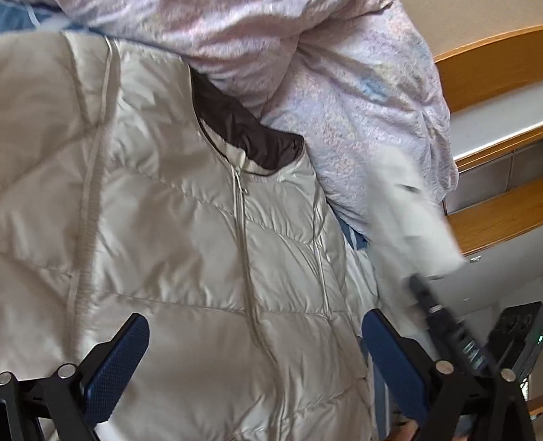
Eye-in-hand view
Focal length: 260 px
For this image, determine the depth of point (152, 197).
0.173m
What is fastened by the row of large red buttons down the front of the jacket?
No red buttons; it has a zip
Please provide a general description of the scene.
A pale, shiny quilted jacket with a dark collar lining is spread out beside rumpled, light patterned fabric. White and wood-toned furniture stands at the right, near a blurred white object. Dark gripper parts are visible along the lower edge.
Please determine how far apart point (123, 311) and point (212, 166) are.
0.166m
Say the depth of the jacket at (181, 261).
0.175m
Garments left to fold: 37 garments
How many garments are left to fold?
There are 37 garments left to fold.
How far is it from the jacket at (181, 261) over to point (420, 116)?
0.454m
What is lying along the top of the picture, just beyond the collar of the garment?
Rumpled, pale patterned fabric
